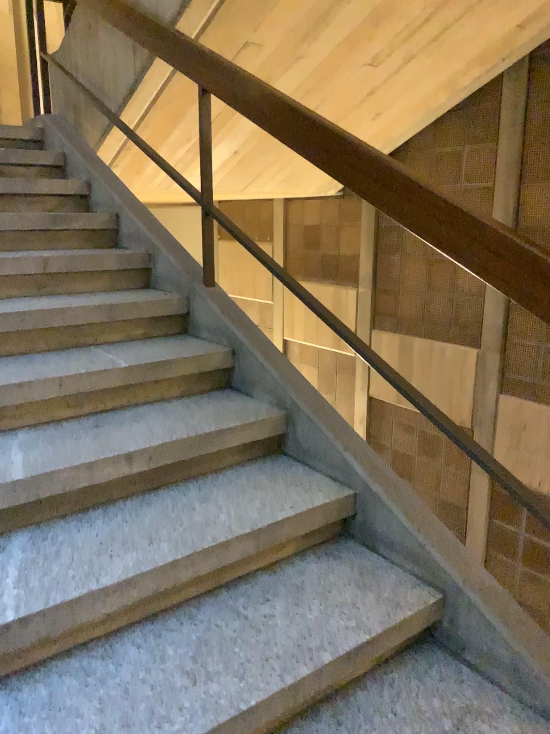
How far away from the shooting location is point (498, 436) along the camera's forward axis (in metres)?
4.15

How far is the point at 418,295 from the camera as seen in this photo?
467cm

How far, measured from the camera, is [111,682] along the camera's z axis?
1.24 m

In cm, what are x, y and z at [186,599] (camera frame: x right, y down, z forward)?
(-21, 58, 148)

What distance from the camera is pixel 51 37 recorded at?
3.44m

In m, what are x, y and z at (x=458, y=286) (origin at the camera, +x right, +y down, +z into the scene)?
(1.32, -0.51, 4.35)

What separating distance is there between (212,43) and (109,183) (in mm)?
815

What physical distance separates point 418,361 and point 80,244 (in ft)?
9.47

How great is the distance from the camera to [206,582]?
4.92 ft

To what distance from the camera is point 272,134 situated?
1867mm

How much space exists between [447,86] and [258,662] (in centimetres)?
352

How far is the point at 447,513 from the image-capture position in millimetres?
4637

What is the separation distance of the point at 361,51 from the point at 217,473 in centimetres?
240

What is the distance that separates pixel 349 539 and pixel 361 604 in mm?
313

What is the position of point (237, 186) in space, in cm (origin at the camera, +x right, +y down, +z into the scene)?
(-24, -117, 414)

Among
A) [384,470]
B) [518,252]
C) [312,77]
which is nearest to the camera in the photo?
[518,252]

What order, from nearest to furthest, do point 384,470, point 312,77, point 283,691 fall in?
point 283,691
point 384,470
point 312,77

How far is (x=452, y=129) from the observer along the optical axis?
4219 millimetres

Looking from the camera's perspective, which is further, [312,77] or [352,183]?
[312,77]

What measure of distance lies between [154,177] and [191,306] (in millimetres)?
1539

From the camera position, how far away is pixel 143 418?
1910mm

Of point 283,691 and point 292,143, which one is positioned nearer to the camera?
point 283,691
